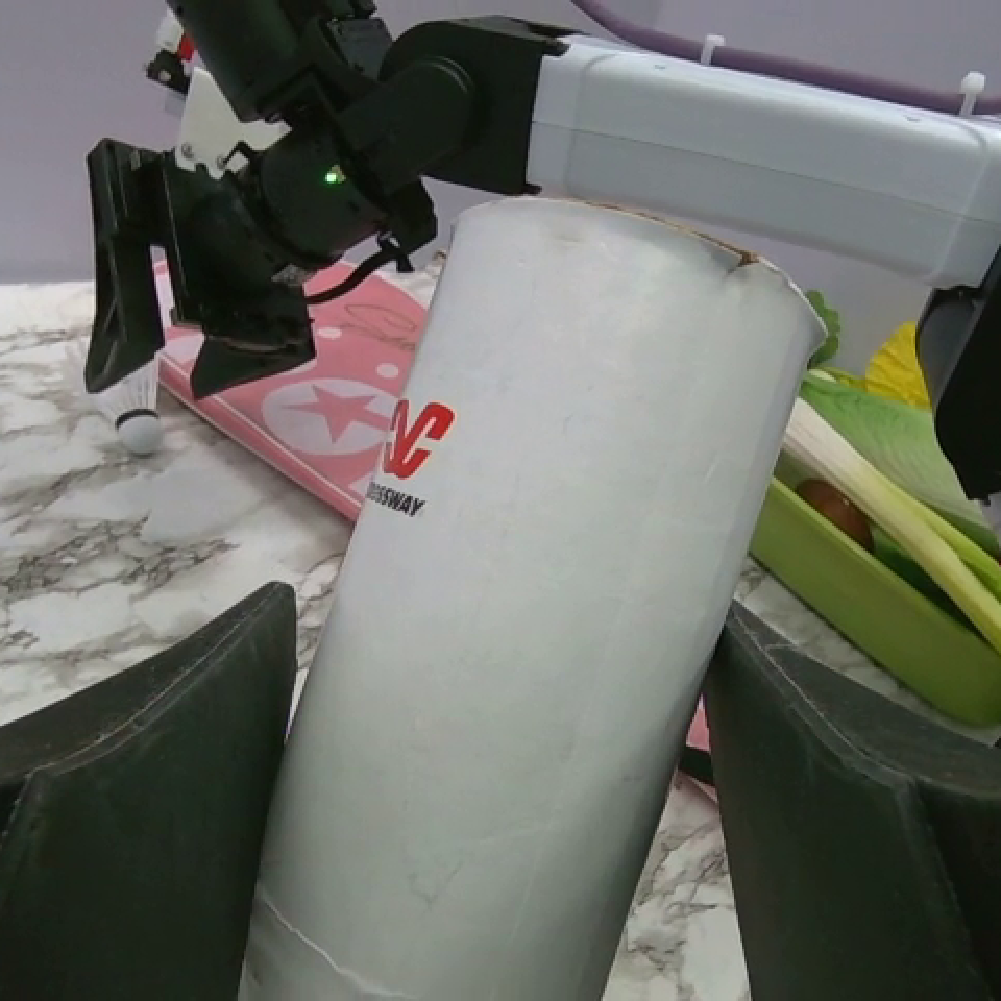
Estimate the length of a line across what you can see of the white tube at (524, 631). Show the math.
Actual size: about 5.5 cm
Edges: (342, 571), (698, 690)
Apparent size = sqrt((698 - 342)^2 + (690 - 571)^2) = 375 px
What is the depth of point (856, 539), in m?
0.586
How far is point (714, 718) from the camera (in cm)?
13.6
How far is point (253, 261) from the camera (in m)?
0.393
